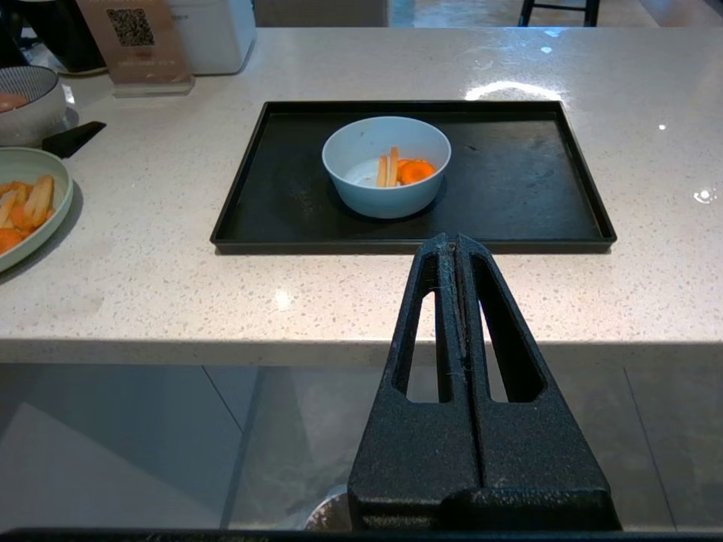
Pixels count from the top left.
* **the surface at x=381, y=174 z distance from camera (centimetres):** 49.7
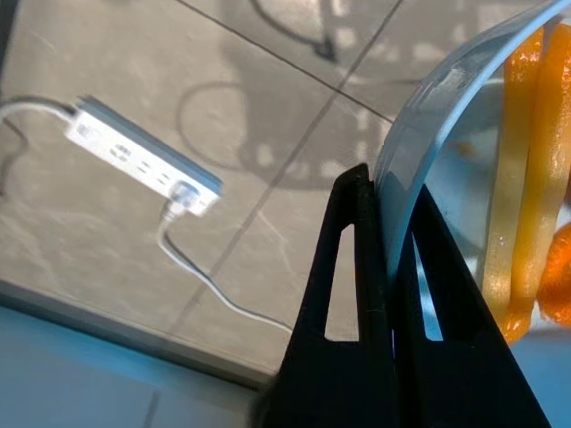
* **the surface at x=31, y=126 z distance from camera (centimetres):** 72.9
